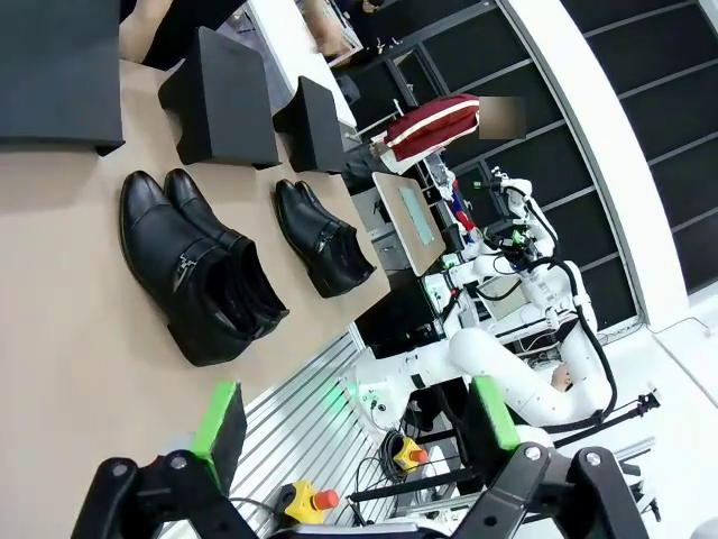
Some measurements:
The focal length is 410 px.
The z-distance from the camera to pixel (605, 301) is 4.23 m.
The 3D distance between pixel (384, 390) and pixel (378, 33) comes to 4.48 m.
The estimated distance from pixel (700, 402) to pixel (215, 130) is 3.53 m.
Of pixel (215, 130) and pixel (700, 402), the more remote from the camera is pixel (700, 402).
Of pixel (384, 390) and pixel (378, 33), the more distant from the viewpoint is pixel (378, 33).
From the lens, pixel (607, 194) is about 3.79 m away.
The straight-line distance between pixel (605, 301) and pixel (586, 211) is 1.10 m.
